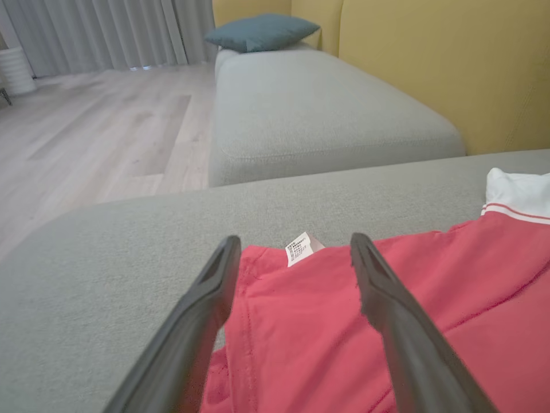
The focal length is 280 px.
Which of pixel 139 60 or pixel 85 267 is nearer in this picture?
pixel 85 267

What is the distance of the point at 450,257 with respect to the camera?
0.221 m

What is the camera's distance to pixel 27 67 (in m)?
2.597

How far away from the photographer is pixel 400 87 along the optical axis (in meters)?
0.880

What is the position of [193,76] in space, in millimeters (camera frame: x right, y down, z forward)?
(-770, -1247, 2768)

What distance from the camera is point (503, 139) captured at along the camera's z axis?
55.3 centimetres

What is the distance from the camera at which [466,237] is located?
0.781 ft

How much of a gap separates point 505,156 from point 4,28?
4.179 meters

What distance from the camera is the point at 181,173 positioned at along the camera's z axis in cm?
120.5

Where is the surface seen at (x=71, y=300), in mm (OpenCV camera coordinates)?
(-179, 83, 250)

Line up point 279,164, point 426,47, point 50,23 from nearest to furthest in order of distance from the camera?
point 279,164 < point 426,47 < point 50,23

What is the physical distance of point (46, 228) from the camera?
36.2cm

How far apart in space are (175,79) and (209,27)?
94.7 cm

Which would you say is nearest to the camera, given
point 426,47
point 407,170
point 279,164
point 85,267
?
point 85,267

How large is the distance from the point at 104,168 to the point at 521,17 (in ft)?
4.787

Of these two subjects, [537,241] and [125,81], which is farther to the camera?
[125,81]

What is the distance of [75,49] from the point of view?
3131 millimetres

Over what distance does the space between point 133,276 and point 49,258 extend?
117 mm

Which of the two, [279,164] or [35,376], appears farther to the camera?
[279,164]

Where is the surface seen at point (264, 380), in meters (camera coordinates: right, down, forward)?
(-0.006, 0.104, 0.161)

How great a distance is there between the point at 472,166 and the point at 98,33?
388.5 cm

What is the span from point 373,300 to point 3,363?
28.5 centimetres

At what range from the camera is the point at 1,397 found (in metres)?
0.187
